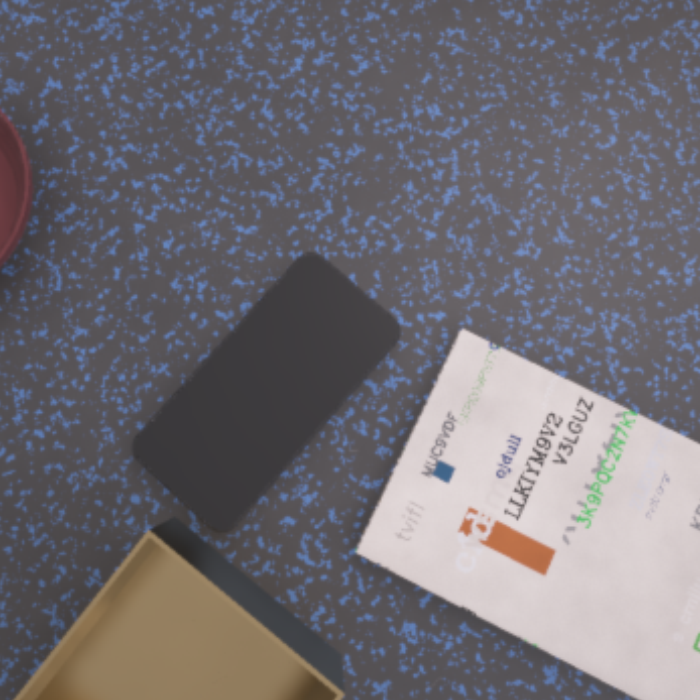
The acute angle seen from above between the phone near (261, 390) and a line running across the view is 49°.
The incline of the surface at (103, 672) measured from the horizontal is 0°.
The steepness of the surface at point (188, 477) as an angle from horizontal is 0°.
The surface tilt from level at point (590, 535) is 0°.
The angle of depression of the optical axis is 83°.
